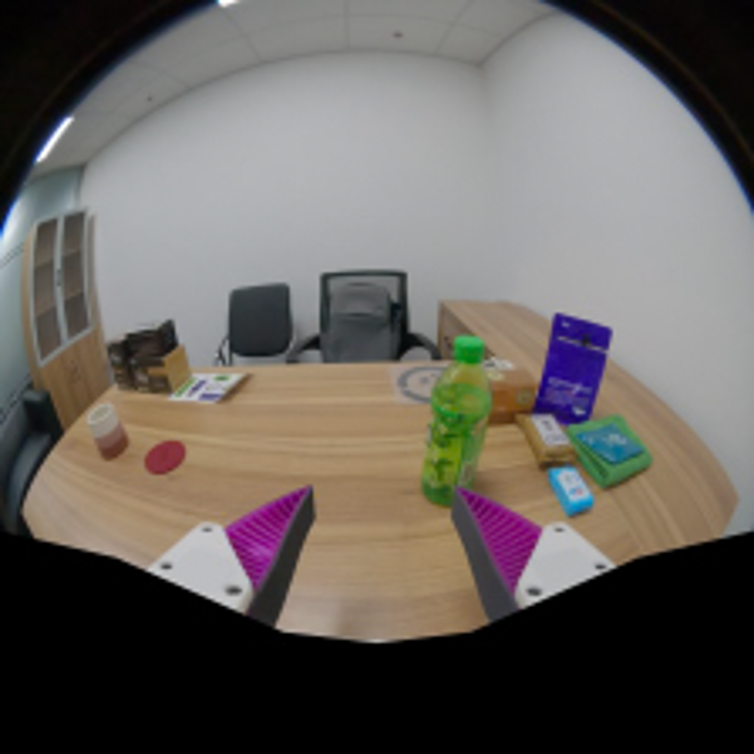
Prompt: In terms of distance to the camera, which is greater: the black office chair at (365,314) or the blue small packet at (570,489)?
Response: the black office chair

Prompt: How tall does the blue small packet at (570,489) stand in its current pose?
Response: 2.4 centimeters

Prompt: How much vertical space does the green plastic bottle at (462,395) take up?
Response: 19.9 centimeters

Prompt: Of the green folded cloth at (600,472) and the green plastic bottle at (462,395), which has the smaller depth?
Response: the green plastic bottle

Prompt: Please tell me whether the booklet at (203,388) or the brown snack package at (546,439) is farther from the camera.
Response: the booklet

